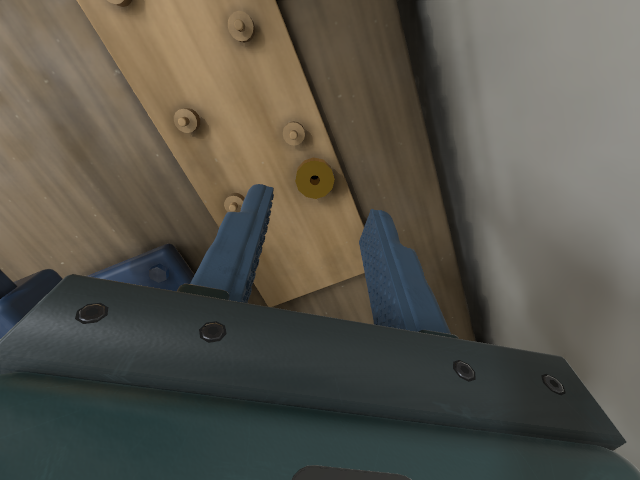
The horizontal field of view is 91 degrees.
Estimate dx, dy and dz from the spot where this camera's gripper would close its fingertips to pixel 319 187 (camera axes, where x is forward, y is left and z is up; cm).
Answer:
(5.8, 0.0, 2.3)

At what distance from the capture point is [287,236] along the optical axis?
0.786ft

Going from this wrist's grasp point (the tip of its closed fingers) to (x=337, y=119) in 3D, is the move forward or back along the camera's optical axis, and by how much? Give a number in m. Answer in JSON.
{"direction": "forward", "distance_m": 0.059}

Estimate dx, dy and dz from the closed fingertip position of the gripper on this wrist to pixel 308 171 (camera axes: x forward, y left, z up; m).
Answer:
(0.053, 0.007, 0.033)

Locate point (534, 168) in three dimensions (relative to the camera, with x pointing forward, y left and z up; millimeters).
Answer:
(140, -95, 32)

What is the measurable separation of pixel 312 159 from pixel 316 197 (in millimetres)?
25

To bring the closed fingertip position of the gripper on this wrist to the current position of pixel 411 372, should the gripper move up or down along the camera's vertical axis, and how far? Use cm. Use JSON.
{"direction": "down", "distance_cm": 3.7}

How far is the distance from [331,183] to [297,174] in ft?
0.076

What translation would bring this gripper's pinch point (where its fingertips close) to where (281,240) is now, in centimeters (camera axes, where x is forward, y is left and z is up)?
(8.9, 2.9, -1.2)

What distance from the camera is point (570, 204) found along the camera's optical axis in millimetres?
126

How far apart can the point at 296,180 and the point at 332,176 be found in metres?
0.024

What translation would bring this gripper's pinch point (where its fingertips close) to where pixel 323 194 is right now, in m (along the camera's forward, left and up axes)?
(0.060, -0.003, 0.019)

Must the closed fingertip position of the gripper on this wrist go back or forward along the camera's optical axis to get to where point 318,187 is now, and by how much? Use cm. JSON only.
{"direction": "forward", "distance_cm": 5.8}

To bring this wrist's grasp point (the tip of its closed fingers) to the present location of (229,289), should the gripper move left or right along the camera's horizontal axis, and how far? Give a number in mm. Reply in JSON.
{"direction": "left", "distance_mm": 24}

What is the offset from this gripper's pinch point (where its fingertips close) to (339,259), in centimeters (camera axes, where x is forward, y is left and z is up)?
(9.8, -1.6, -2.7)

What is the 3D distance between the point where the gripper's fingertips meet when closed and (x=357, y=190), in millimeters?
90

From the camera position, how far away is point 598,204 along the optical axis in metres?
0.112

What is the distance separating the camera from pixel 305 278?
25.7 centimetres

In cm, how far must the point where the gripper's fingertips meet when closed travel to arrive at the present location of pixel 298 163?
7.6

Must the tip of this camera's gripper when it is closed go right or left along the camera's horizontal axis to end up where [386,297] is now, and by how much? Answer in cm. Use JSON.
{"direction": "right", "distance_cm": 2.3}
